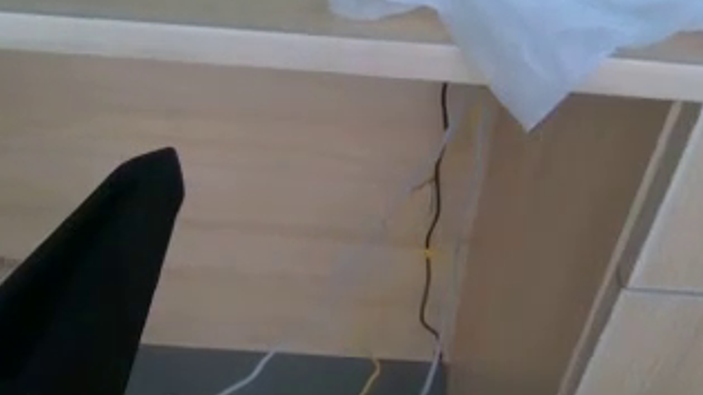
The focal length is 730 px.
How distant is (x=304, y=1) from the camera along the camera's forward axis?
338 millimetres

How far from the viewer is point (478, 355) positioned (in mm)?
891

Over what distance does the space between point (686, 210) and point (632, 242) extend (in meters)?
0.041

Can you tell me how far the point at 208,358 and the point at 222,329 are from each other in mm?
62

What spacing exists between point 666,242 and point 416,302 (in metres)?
0.772

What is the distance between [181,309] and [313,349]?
22.9 centimetres

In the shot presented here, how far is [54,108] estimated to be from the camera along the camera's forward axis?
954mm

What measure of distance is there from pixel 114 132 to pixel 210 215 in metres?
0.176

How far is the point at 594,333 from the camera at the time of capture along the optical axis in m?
0.456

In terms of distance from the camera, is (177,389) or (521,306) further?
(177,389)

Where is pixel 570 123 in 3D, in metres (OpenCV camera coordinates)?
(0.162, -0.054, 0.532)

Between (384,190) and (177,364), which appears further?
(177,364)

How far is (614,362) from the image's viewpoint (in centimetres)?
45.9

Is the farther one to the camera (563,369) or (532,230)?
(532,230)

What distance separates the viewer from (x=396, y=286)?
3.678 feet

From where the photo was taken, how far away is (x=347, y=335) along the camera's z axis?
1225 millimetres

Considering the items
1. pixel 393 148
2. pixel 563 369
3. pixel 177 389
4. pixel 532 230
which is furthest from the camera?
pixel 177 389

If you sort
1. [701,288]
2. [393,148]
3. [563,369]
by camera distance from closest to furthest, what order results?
[701,288] → [563,369] → [393,148]

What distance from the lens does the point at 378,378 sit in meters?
1.229

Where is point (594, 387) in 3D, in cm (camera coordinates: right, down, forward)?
(16.3, 12.7, 47.9)

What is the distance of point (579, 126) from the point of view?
19.85 inches

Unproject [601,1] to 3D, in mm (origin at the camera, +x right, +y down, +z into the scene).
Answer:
(96, -75, 277)

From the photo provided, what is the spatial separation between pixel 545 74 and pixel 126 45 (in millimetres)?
177
